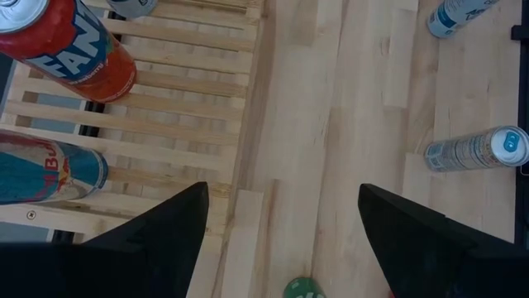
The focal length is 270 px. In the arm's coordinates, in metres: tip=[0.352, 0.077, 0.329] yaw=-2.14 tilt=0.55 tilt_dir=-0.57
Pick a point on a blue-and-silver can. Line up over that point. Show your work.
Blue-and-silver can: pixel (494, 148)
Going straight down, the gripper lands at: (274, 205)
Gap right in the image ~ 0.271 m
Gap up in the image ~ 0.065 m
Image right, in the arm's axes = (cos(yaw), sin(yaw)) = (cos(-2.14), sin(-2.14)) = (-0.539, -0.842)
Image up, in the arm's axes = (-sin(yaw), cos(yaw)) = (0.842, -0.539)
Move = gap right * image right + gap up * image up = 0.271 * (-0.539, -0.842) + 0.065 * (0.842, -0.539) = (-0.091, -0.263) m
New position = tip + move = (0.352, 0.077) + (-0.091, -0.263) = (0.261, -0.186) m
Length of the move = sqrt((-0.091)**2 + (-0.263)**2) = 0.278 m
Lined up before moving (within 0.02 m)? 0.278 >= 0.02, so no
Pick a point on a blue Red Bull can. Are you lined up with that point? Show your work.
Blue Red Bull can: pixel (52, 170)
Going straight down, the gripper lands at: (274, 205)
Gap right in the image ~ -0.170 m
Gap up in the image ~ 0.024 m
Image right, in the arm's axes = (cos(yaw), sin(yaw)) = (cos(-2.14), sin(-2.14)) = (-0.539, -0.842)
Image up, in the arm's axes = (-sin(yaw), cos(yaw)) = (0.842, -0.539)
Move = gap right * image right + gap up * image up = -0.170 * (-0.539, -0.842) + 0.024 * (0.842, -0.539) = (0.112, 0.130) m
New position = tip + move = (0.352, 0.077) + (0.112, 0.130) = (0.464, 0.207) m
Length of the move = sqrt(0.112**2 + 0.130**2) = 0.172 m
Lined up (within 0.02 m)? 0.172 >= 0.02, so no
